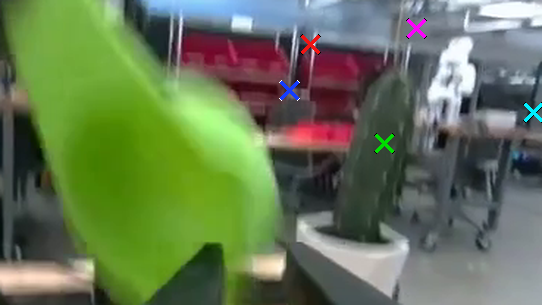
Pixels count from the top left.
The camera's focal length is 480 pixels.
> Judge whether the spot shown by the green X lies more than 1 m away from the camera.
No
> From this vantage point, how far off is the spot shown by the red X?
Depth: 4.64 m.
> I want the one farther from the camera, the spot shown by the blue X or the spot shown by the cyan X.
The spot shown by the cyan X is further away.
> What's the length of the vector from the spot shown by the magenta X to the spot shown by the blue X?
It's about 1.67 m.
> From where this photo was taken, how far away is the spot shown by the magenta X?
Close to 5.10 m.
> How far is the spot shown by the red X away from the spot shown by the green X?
About 4.20 m apart.
